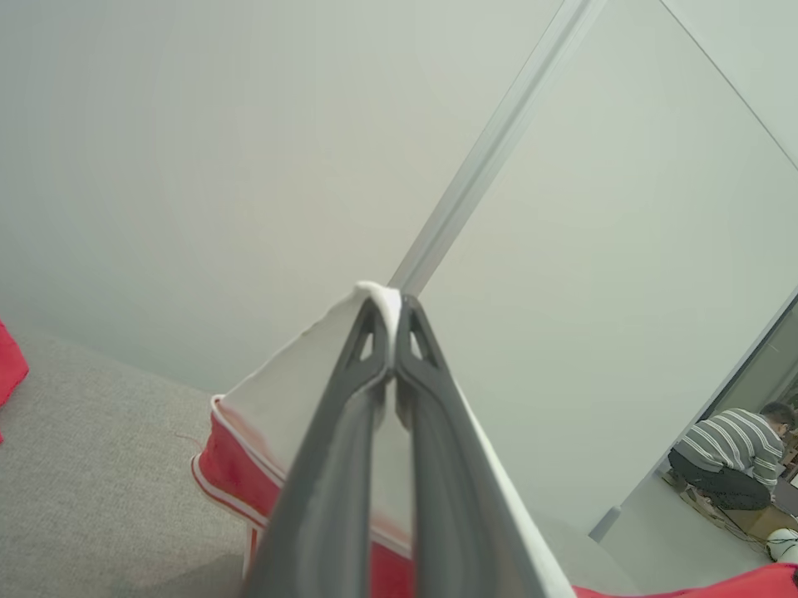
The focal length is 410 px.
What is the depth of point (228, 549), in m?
0.28
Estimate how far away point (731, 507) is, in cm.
213.9
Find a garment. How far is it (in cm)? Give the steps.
Position in the image: (731, 441)
Endpoints: (724, 468), (743, 410)
Span in pixels = sqrt((743 - 724)^2 + (468 - 410)^2) = 61 px
Physical span: about 33.3 cm
Distance = focal length * physical span / span in pixels = 410 * 33.3 / 61 = 223.8 cm
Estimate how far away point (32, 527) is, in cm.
22.9
